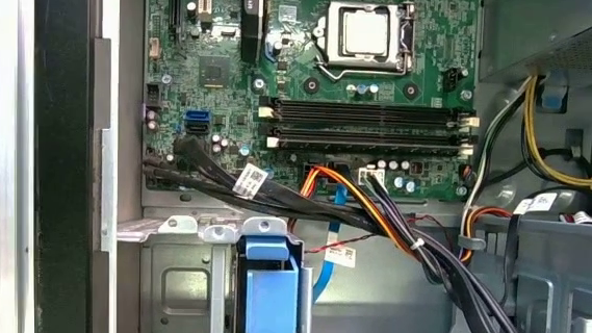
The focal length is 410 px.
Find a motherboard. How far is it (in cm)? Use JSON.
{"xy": [342, 60], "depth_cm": 29.7}
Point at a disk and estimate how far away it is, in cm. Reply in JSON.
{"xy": [269, 300], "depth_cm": 16.6}
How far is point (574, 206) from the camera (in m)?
0.308
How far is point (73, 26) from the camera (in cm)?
13.9
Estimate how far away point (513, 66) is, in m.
0.285
